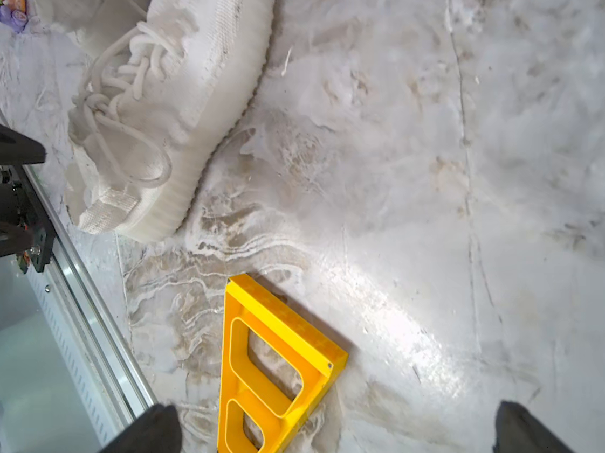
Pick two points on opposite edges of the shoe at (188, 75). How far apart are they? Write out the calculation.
Physical size ≈ 9.1 cm
Endpoints: (120, 38), (245, 107)
Size in pixels = sqrt((245 - 120)^2 + (107 - 38)^2) = 143 px
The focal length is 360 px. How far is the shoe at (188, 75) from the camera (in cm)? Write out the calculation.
Depth = focal length * physical size / size in pixels = 360 * 9.1 / 143 = 22.9 cm
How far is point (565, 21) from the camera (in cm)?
14.4
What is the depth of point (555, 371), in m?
0.15
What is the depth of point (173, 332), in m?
0.32
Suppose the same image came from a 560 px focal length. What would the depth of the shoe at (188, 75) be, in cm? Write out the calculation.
Depth = focal length * physical size / size in pixels = 560 * 9.1 / 143 = 35.6 cm
